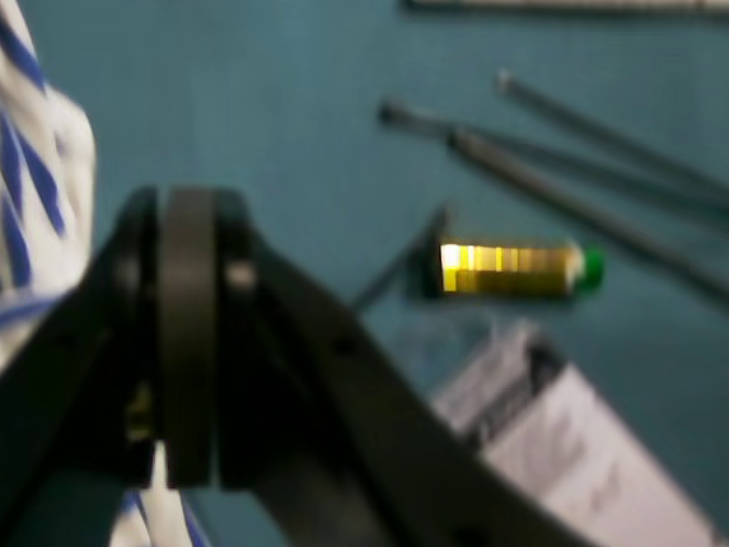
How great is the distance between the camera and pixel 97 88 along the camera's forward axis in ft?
0.615

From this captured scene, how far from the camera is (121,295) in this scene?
0.085 m

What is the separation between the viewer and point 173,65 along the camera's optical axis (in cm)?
19.5

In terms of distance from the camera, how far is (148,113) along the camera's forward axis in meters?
0.192

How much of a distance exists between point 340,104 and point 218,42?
1.59 inches

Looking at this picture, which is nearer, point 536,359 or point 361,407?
point 361,407

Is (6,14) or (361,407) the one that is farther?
(6,14)

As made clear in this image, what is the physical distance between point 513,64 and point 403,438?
0.591 ft

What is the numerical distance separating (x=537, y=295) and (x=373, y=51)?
87 millimetres

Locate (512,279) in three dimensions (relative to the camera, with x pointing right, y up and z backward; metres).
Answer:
(0.040, -0.002, -0.216)

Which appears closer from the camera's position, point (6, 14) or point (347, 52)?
point (6, 14)

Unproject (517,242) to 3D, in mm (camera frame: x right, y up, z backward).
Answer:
(42, 9, -220)

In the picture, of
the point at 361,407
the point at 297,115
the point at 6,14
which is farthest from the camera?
the point at 297,115

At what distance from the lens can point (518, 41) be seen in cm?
22.8

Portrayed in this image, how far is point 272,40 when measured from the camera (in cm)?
20.4

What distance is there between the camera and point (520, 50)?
22.8 centimetres

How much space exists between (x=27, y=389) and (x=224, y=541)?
0.473 feet

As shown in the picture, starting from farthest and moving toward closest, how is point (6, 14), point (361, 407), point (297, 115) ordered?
point (297, 115), point (6, 14), point (361, 407)

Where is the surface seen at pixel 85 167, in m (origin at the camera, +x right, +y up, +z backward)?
(-0.076, 0.030, -0.181)

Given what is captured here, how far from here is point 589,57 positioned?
0.770 feet

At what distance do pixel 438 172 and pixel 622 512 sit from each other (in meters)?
0.110

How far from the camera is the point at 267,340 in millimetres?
88

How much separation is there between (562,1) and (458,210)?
72 mm
